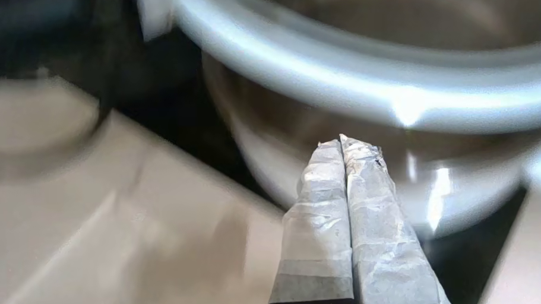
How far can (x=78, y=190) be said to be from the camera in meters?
0.422

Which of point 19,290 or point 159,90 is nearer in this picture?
point 19,290

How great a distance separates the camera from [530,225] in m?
0.323

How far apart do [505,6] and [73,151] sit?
482 millimetres

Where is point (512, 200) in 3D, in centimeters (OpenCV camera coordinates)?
(22.9, 4.6, 33.6)

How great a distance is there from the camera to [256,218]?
0.371 m

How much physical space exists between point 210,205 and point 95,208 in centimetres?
12.0

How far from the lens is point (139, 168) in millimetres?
424

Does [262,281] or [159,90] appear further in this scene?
[159,90]

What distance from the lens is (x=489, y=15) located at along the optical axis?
372mm

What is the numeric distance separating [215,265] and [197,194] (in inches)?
3.10

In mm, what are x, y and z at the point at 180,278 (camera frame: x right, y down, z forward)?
(-80, 113, 347)

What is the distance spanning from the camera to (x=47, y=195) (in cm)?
42.7

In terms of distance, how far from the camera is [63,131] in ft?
1.561

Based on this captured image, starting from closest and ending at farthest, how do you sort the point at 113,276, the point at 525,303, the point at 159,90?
the point at 525,303 → the point at 113,276 → the point at 159,90

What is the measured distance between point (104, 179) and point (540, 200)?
1.444ft

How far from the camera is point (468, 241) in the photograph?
326 millimetres
